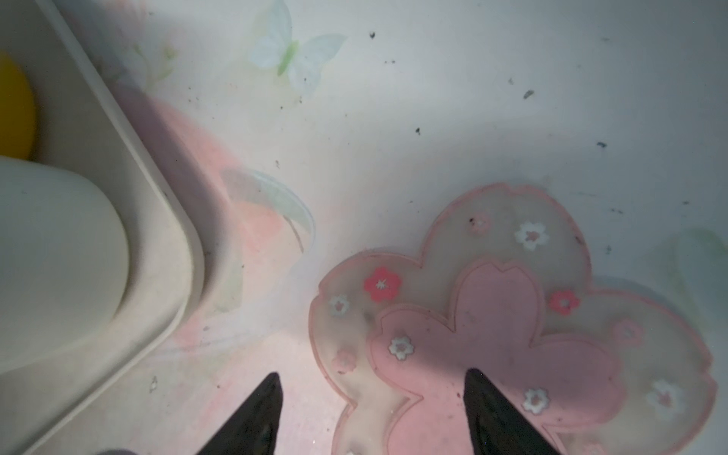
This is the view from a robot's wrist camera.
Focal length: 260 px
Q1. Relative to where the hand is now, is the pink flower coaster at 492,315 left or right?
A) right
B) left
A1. A) right

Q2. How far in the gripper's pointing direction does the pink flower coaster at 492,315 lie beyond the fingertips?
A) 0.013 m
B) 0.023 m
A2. B) 0.023 m

